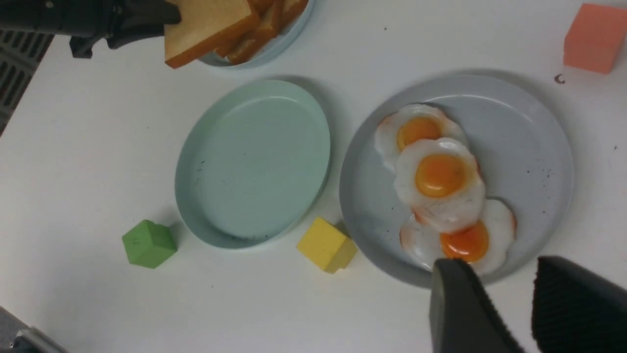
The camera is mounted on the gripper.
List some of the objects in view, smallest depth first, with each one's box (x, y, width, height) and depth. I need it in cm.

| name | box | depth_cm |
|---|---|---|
| fried egg | [399, 200, 117, 76] | 34.3 |
| fried egg | [393, 138, 92, 95] | 35.8 |
| gray plate | [340, 75, 234, 213] | 35.9 |
| yellow cube | [296, 217, 61, 57] | 36.8 |
| fried egg | [375, 104, 93, 69] | 39.9 |
| green cube | [122, 220, 55, 49] | 45.5 |
| light green plate | [175, 80, 155, 169] | 47.4 |
| light blue plate | [199, 0, 116, 70] | 49.0 |

